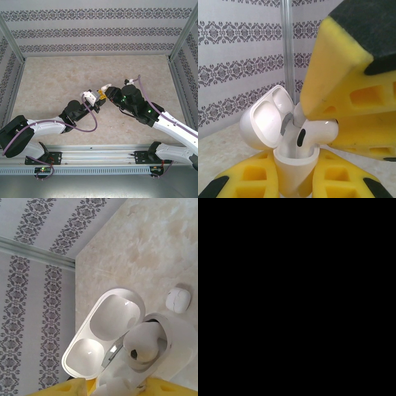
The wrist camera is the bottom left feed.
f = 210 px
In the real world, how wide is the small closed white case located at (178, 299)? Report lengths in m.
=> 0.042 metres.
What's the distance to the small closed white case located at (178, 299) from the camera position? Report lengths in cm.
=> 37.8 centimetres.
